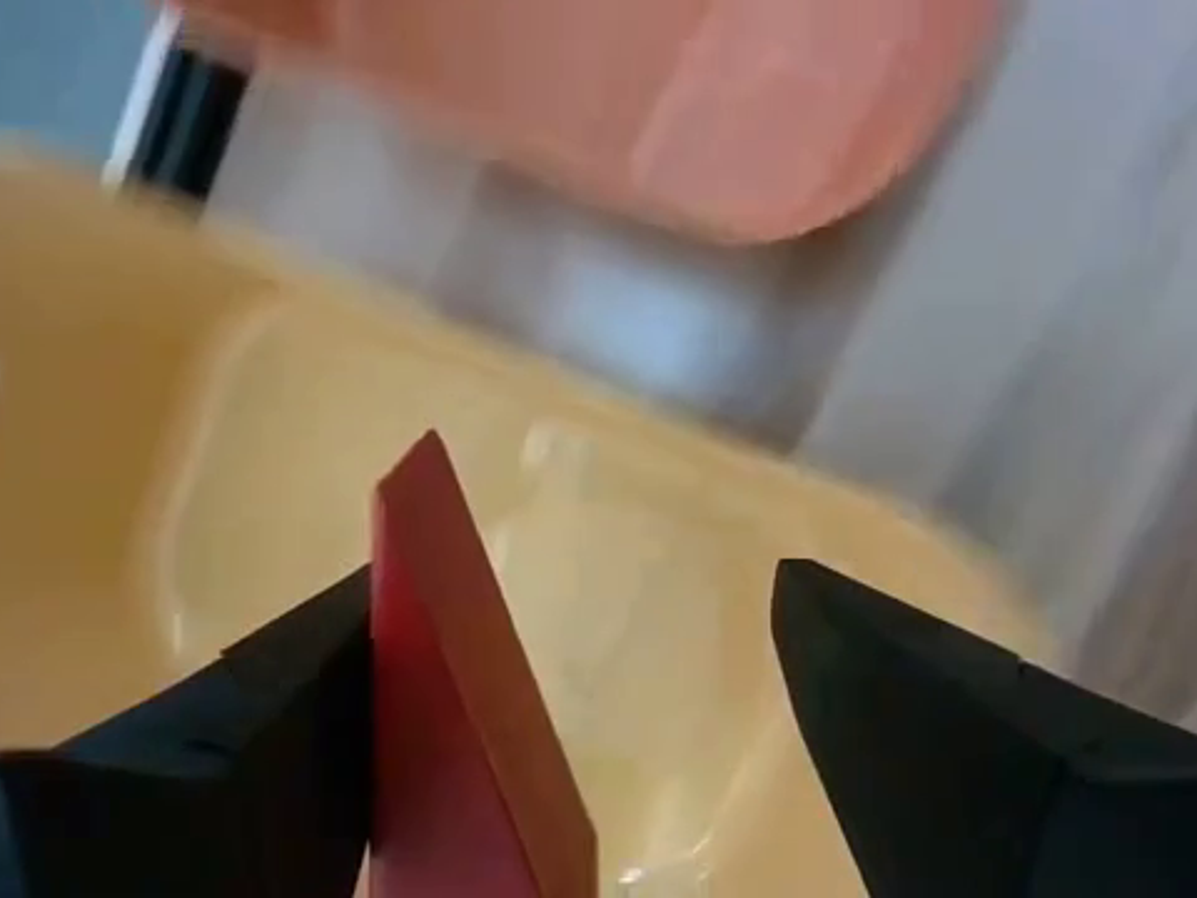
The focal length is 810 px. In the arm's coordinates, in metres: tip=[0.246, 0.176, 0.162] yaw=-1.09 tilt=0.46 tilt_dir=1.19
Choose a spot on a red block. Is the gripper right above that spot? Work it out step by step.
Red block: at (470, 662)
Spot straight below the gripper: (710, 514)
Error right in the image ~ -0.008 m
Error up in the image ~ -0.002 m
Image right, in the arm's axes = (cos(yaw), sin(yaw)) = (cos(-1.09), sin(-1.09)) = (0.462, -0.887)
Image up, in the arm's axes = (-sin(yaw), cos(yaw)) = (0.887, 0.462)
Move = error right * image right + error up * image up = -0.008 * (0.462, -0.887) + (-0.002) * (0.887, 0.462) = (-0.005, 0.006) m
New position = tip + move = (0.246, 0.176) + (-0.005, 0.006) = (0.241, 0.182) m
Distance to move = sqrt((-0.005)**2 + 0.006**2) = 0.008 m
Lined up (within 0.02 m)? 0.008 < 0.02, so yes
